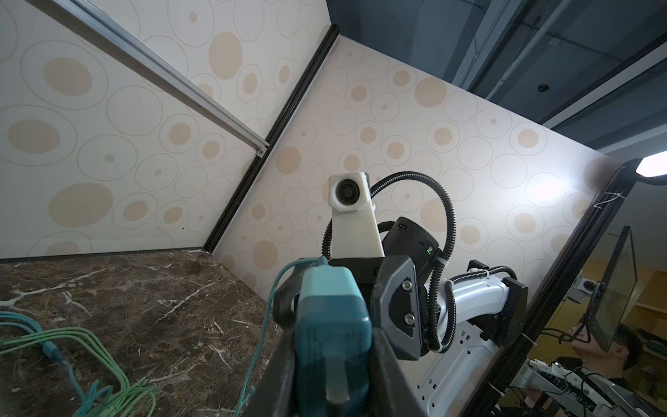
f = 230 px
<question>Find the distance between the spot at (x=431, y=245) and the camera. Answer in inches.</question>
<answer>10.3</answer>
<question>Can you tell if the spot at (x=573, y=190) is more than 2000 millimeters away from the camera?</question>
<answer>no</answer>
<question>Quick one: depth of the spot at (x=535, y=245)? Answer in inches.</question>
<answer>27.9</answer>
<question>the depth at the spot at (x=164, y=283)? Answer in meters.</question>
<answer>0.585</answer>
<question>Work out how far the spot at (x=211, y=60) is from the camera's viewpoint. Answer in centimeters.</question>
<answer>57.3</answer>
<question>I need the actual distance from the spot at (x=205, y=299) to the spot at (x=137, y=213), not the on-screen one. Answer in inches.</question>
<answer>11.0</answer>
